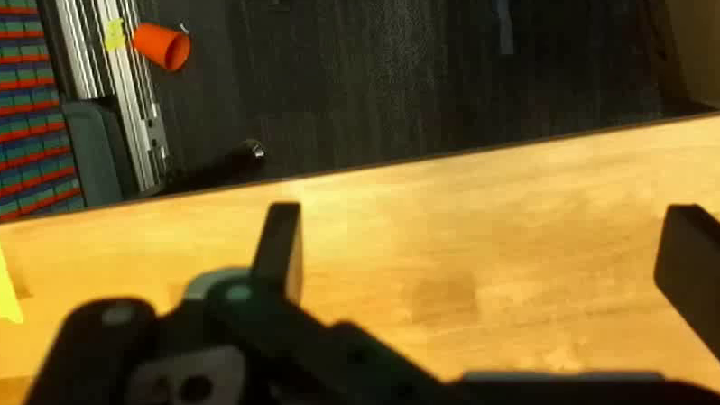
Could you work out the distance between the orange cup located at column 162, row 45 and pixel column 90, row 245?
The distance of the orange cup located at column 162, row 45 from pixel column 90, row 245 is about 0.78 m.

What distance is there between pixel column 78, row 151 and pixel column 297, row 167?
The distance separating pixel column 78, row 151 and pixel column 297, row 167 is roughly 0.42 m.

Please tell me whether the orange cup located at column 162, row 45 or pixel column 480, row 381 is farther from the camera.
Between the orange cup located at column 162, row 45 and pixel column 480, row 381, the object deeper in the scene is the orange cup located at column 162, row 45.

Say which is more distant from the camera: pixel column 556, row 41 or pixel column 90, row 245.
From the camera's viewpoint, the farther of pixel column 556, row 41 and pixel column 90, row 245 is pixel column 556, row 41.

